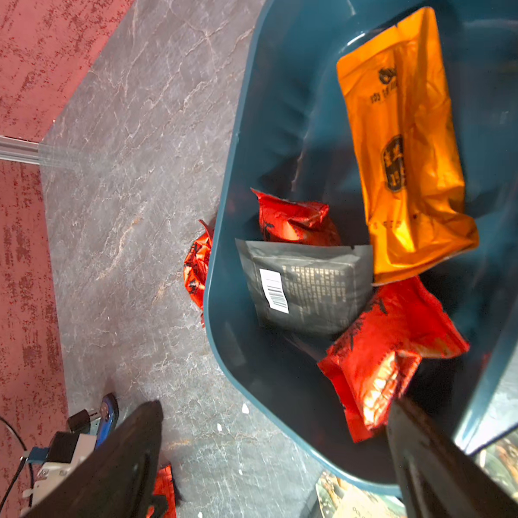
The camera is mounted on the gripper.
Prompt: From this camera angle, which side of the barcode should you search to find the orange packet at 393,78: right or left?
(A) right (B) left
Response: A

Prompt: If the photo were read like a map with north at the top, which of the barcode or the orange packet at 393,78 would be further south?
(A) the orange packet (B) the barcode
Response: B

Prompt: Which direction, right or left, is a sideways-moving arm going if it passes over the orange packet at 393,78 before the barcode?
(A) left (B) right
Response: A

